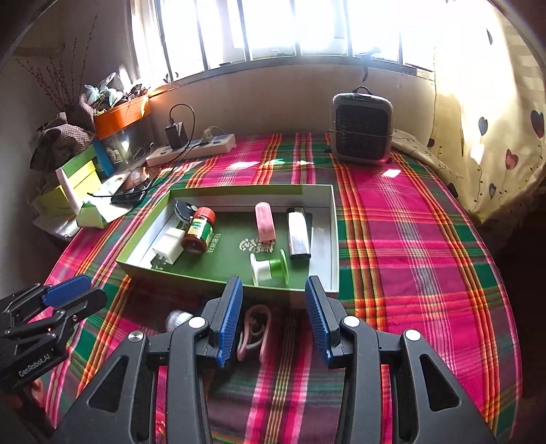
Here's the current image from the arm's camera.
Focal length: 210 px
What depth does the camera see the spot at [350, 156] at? Around 0.356m.
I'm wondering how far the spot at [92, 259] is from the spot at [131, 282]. Around 0.134m.
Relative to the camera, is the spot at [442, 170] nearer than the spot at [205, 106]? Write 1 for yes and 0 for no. 1
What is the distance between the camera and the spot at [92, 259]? Around 0.258m.
